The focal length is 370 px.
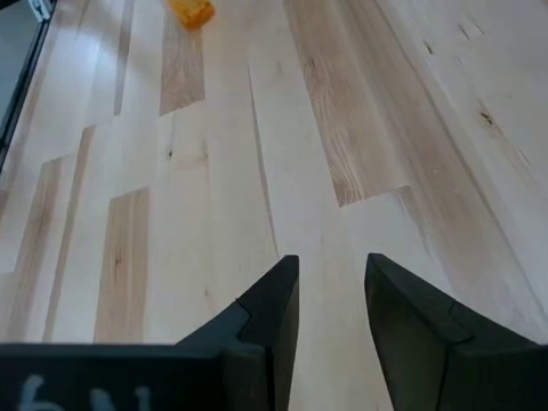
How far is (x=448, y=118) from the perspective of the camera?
9.04 inches

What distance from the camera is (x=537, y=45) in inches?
9.11

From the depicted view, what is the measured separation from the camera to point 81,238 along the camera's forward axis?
299 mm

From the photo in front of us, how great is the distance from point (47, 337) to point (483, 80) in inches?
13.36

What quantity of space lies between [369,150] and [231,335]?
0.20 m

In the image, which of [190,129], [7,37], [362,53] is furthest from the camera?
[7,37]

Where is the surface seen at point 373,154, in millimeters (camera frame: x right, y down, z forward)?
(64, -33, 237)

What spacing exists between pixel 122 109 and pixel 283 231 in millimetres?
230

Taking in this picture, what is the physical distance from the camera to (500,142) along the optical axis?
0.685 ft

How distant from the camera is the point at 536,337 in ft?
0.52

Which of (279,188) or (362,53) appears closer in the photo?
(279,188)

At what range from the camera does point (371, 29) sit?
0.30m

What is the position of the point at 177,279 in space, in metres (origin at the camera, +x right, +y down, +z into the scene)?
(-0.062, 0.048, 0.246)

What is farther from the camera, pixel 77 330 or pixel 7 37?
pixel 7 37

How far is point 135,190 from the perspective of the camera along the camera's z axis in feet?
0.99

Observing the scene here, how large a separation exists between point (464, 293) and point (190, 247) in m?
0.17

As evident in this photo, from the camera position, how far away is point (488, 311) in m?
0.17

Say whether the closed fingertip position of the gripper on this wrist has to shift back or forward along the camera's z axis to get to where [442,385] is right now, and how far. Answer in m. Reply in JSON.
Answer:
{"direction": "back", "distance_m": 0.049}

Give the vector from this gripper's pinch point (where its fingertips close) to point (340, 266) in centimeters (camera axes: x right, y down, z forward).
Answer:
(2.1, 1.5, 10.0)

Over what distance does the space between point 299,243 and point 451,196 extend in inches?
3.58

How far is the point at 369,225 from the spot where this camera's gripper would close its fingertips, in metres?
0.11

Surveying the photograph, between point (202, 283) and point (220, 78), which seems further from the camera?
point (220, 78)

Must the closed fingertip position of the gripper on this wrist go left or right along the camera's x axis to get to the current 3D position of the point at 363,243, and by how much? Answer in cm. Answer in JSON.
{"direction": "right", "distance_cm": 3.4}

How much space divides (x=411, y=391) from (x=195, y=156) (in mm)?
253

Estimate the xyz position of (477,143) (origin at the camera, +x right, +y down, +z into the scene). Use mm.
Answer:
(121, -37, 214)

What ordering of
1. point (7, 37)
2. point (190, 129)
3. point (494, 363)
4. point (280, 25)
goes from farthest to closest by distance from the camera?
point (7, 37), point (280, 25), point (190, 129), point (494, 363)

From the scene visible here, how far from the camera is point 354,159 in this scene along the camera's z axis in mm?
241
